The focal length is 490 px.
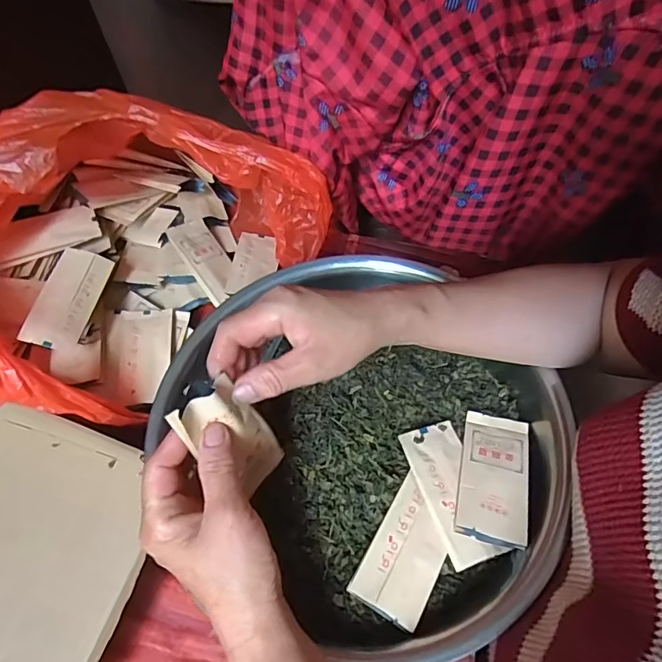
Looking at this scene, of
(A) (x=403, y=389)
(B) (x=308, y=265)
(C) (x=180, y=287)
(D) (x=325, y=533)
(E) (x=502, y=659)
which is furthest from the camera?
(C) (x=180, y=287)

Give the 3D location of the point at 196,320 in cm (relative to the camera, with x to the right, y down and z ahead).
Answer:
(-15.5, -1.2, 56.5)

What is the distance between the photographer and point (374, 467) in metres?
0.390

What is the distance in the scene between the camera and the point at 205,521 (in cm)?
28.3

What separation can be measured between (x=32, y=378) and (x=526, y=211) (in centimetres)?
52.6

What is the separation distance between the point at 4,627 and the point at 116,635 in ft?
0.331

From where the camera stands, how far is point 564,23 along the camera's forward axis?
38.5cm

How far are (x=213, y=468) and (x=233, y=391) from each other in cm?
5.2

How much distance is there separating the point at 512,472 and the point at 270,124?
0.428 meters

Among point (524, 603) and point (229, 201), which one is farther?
point (229, 201)

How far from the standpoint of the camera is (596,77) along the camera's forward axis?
40.5cm

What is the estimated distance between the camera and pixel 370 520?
385 mm

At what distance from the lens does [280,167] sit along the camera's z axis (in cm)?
48.9

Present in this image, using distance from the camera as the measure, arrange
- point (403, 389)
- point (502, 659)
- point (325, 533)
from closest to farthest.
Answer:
point (502, 659), point (325, 533), point (403, 389)

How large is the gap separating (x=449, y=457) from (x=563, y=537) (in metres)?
0.101

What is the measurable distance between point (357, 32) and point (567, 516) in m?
0.408

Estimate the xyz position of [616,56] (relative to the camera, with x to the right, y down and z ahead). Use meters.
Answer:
(0.224, -0.216, 0.385)

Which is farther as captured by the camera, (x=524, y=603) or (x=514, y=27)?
(x=514, y=27)

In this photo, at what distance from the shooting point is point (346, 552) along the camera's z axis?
0.377 m

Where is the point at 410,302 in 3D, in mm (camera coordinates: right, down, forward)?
(56, -20, 344)

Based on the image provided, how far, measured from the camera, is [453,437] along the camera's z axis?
16.65 inches

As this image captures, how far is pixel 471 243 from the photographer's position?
593 millimetres

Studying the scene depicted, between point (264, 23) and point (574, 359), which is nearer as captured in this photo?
point (574, 359)
